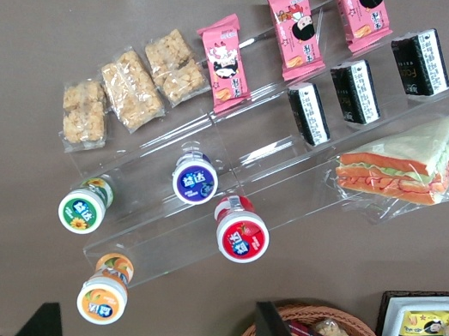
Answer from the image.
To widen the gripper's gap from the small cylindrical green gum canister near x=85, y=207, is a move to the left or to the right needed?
right
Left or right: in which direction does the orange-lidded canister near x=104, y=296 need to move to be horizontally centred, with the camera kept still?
right
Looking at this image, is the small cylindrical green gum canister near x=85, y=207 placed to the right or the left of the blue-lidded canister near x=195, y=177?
left
